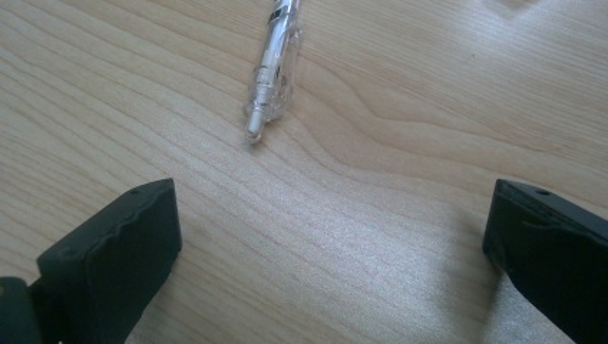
does the camera sit more than 0.3 metres from the point at (x=506, y=129)
Options: No | Yes
No

Can you see whether the point at (x=119, y=314) or the point at (x=377, y=129) is farther from the camera?
Options: the point at (x=119, y=314) | the point at (x=377, y=129)
the point at (x=377, y=129)

If I'm looking through this camera, how far away is the point at (x=129, y=148)?
Options: 0.113 metres | 1.058 metres | 0.239 metres | 0.503 metres
0.113 metres

How far is the point at (x=452, y=255) from where the picture was taken?
Options: 0.097 metres | 0.137 metres
0.097 metres

please estimate depth for the point at (x=400, y=146)
Options: 0.113 metres | 0.426 metres | 0.176 metres | 0.274 metres
0.113 metres

